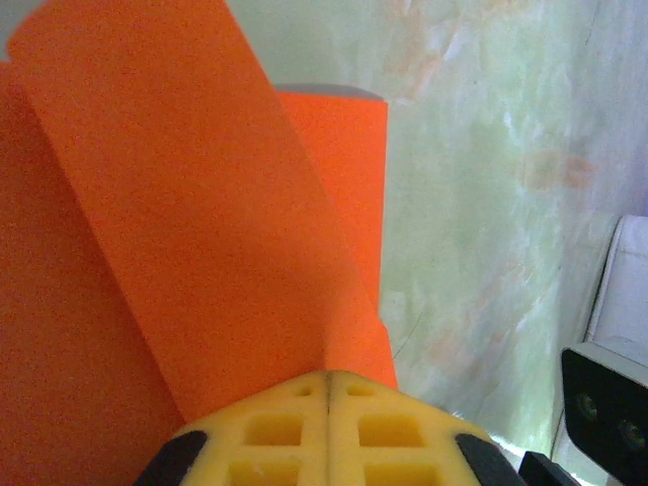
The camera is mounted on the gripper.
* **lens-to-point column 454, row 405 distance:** 160 millimeters
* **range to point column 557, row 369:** 292 millimeters
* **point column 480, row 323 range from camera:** 164 millimeters
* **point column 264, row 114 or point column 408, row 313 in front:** Point column 264, row 114
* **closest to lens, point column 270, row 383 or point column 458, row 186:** Point column 270, row 383
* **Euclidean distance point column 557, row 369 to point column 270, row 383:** 287 millimeters
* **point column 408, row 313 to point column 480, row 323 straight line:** 60 millimeters
